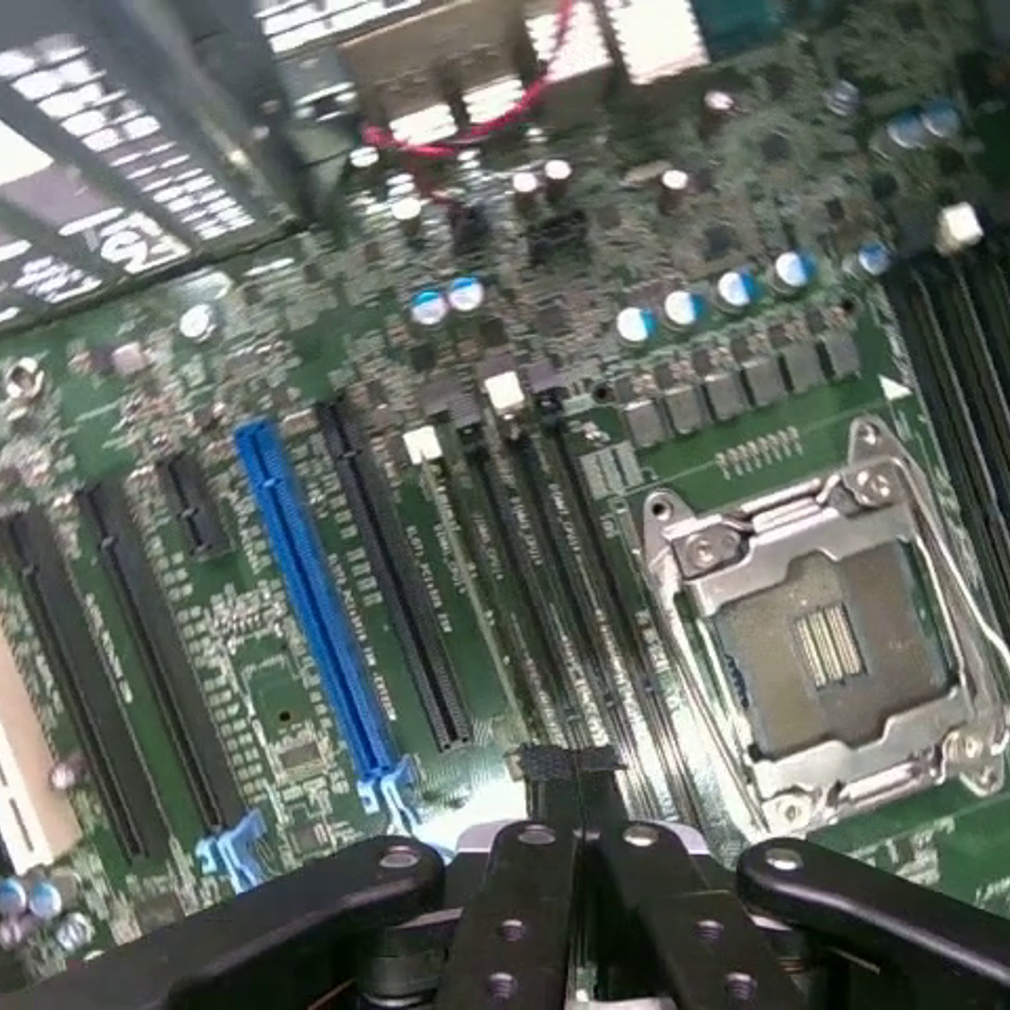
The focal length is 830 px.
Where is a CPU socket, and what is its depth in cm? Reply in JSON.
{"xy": [821, 615], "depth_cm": 21.1}
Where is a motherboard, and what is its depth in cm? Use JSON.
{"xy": [668, 426], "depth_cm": 20.8}
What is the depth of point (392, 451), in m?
0.21
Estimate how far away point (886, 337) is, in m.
0.21
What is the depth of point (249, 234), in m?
0.20
